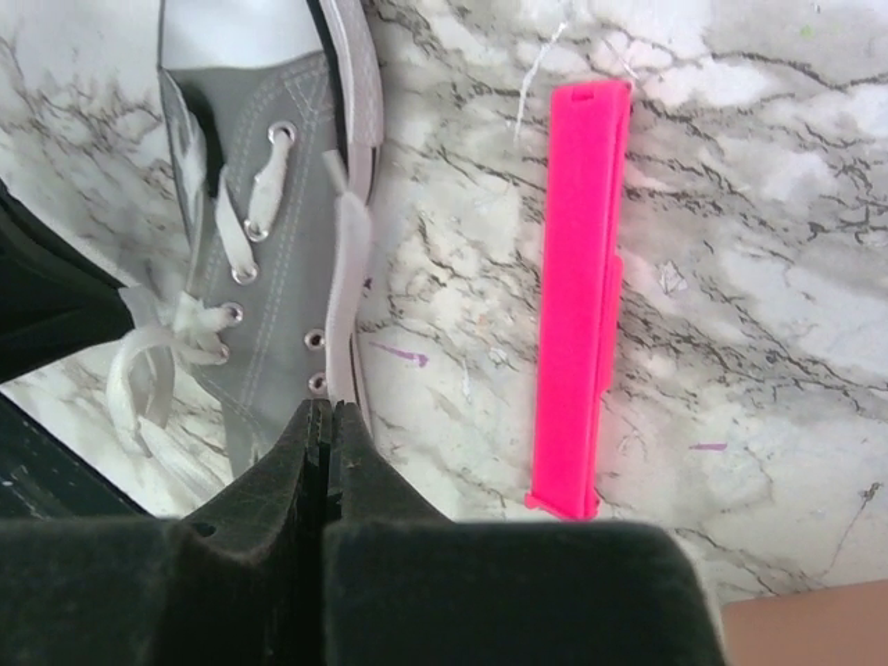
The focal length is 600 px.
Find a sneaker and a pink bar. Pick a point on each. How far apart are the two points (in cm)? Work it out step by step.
Sneaker: pixel (268, 61), depth ≈ 19.6 cm
Pink bar: pixel (591, 104), depth ≈ 18.6 cm
Offset in the image plane ≈ 10.3 cm
Depth offset = 19.6 − 18.6 = 1.0 cm
Straight-line distance = √(offset in the image plane² + depth offset²) = √(10.3² + 1.0²) = 10.3 cm
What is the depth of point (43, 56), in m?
0.288
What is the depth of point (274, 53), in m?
0.195
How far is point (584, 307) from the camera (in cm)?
20.3
